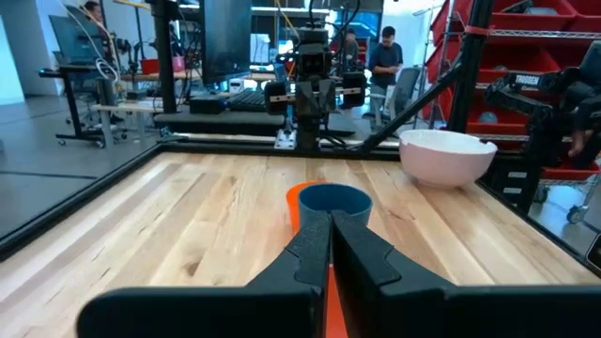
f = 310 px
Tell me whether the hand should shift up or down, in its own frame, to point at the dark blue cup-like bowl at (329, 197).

down

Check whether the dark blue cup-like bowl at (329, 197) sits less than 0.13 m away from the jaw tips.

no

